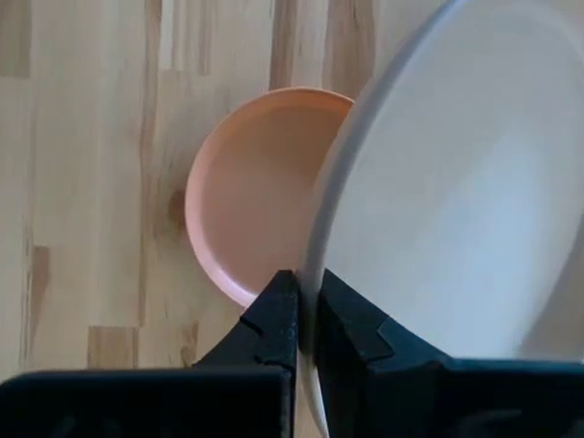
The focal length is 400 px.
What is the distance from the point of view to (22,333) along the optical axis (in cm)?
29.8

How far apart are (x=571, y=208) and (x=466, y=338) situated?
0.249 feet

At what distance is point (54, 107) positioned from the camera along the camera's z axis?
0.289 m

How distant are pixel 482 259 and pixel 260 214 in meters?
0.203

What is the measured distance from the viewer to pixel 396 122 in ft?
0.380

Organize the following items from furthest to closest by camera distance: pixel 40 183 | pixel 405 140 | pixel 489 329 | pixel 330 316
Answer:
pixel 40 183
pixel 489 329
pixel 405 140
pixel 330 316

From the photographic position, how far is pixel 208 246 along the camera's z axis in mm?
324

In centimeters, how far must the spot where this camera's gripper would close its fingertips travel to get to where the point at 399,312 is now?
4.4

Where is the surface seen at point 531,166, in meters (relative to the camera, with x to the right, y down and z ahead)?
(0.090, -0.020, 0.155)

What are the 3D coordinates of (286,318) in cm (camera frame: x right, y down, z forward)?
(-0.1, 1.9, 7.5)

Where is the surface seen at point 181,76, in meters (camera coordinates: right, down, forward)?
(-0.088, -0.114, 0.308)

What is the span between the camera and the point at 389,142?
4.60 inches

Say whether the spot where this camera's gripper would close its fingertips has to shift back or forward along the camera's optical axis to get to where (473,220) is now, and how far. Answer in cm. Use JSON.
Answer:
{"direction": "forward", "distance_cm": 3.6}

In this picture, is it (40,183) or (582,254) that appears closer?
(582,254)

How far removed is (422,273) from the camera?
0.447ft

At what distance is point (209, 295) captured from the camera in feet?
1.077

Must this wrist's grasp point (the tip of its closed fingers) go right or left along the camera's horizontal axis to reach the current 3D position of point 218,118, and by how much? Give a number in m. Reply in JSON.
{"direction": "left", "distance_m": 0.063}

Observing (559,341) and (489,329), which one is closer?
(489,329)

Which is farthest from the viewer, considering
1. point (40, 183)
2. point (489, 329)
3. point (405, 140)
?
point (40, 183)

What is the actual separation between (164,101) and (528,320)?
279 millimetres

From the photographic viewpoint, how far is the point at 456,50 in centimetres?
11.9

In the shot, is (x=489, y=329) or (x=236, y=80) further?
(x=236, y=80)

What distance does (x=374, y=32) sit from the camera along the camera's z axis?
33.8 cm

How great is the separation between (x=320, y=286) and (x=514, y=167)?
100 mm

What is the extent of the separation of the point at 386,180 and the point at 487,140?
4.5 cm

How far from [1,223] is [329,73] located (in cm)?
28.8

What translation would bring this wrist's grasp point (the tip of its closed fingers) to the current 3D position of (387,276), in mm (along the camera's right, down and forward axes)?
(27, -1, 17)
